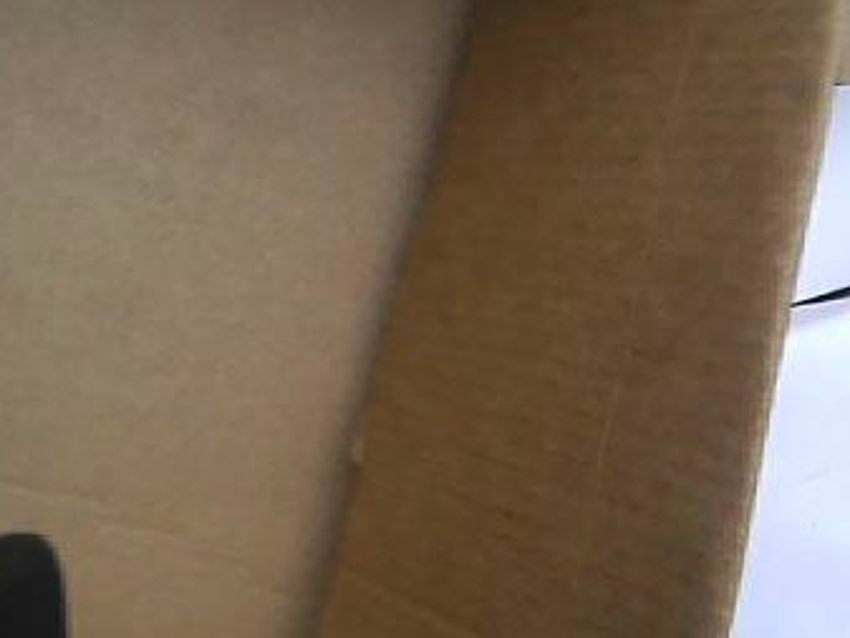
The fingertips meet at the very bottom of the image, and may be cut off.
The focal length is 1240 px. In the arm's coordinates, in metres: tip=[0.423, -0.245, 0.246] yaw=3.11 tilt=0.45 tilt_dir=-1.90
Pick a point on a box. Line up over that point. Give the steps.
Box: pixel (44, 147)
Where the gripper would land: (355, 492)
Offset right in the image ≈ -0.072 m
Offset up in the image ≈ 0.077 m
Image right, in the arm's axes = (cos(yaw), sin(yaw)) = (cos(3.11), sin(3.11)) = (-1.000, 0.032)
Image up, in the arm's axes = (-sin(yaw), cos(yaw)) = (-0.032, -1.000)
Move = offset right * image right + offset up * image up = -0.072 * (-1.000, 0.032) + 0.077 * (-0.032, -1.000) = (0.070, -0.079) m
Goal = tip + move = (0.423, -0.245) + (0.070, -0.079) = (0.493, -0.324) m
Length of the move = sqrt(0.070^2 + (-0.079)^2) = 0.106 m
Lined up before moving (within 0.02 m)? 0.106 >= 0.02, so no
